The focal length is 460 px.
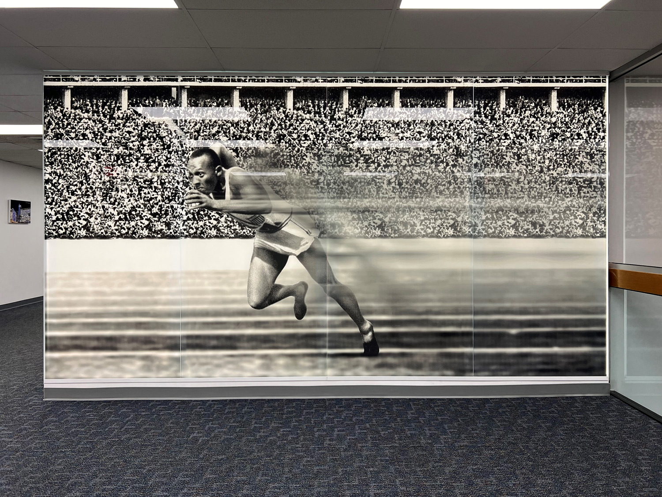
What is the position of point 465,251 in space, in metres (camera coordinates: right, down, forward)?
(1.21, 0.03, 4.17)

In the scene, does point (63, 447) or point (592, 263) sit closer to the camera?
point (63, 447)

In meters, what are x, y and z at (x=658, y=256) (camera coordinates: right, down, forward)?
(2.63, 0.07, 3.73)

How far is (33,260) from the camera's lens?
988 cm

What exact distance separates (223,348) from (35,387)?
1.93 metres

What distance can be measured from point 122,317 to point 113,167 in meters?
1.34

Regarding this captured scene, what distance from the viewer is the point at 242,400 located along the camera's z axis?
4090 mm

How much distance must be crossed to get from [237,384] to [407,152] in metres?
2.55

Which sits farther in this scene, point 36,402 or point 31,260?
point 31,260

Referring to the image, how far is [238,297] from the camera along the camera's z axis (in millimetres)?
4180

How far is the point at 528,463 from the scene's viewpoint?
9.49 ft

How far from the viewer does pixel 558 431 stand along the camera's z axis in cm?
338

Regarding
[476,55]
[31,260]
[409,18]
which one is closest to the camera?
[409,18]

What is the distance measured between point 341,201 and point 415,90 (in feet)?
3.88

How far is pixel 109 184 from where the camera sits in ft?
13.5

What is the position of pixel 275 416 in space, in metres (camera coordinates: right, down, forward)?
(-0.44, 1.34, 3.70)

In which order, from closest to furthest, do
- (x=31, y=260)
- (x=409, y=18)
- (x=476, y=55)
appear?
(x=409, y=18) < (x=476, y=55) < (x=31, y=260)

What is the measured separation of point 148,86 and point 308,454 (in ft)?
10.9

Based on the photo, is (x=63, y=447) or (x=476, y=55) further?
(x=476, y=55)

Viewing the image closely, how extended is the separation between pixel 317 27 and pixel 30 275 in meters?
9.32

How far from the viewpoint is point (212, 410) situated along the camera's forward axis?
3.84m

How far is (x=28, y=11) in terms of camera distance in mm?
2957

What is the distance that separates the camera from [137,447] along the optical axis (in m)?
3.13
